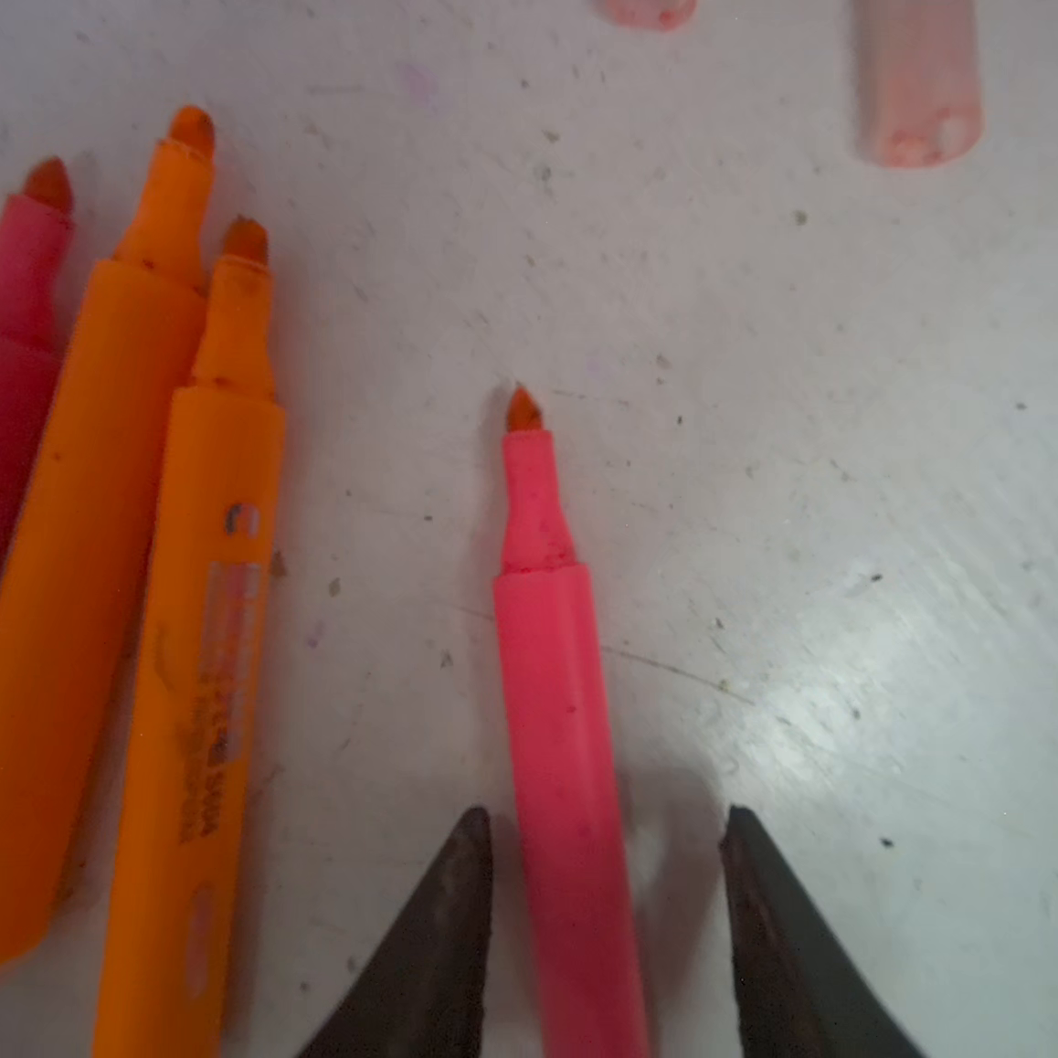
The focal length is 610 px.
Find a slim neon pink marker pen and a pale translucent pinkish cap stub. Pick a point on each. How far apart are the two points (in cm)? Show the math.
Slim neon pink marker pen: at (547, 645), depth ≈ 8.8 cm
Pale translucent pinkish cap stub: at (917, 65), depth ≈ 10.7 cm
Offset in the image plane ≈ 11.0 cm
Depth offset = 10.7 - 8.8 = 1.9 cm
Distance = √(offset in the image plane² + depth offset²) = √(11.0² + 1.9²) = 11.2 cm
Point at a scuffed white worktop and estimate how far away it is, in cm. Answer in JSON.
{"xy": [1052, 531], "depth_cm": 10.6}
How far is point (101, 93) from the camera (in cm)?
10.0
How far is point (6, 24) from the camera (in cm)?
10.0
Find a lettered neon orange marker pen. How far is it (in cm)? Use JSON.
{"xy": [198, 672], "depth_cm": 8.5}
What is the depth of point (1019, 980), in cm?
10.3
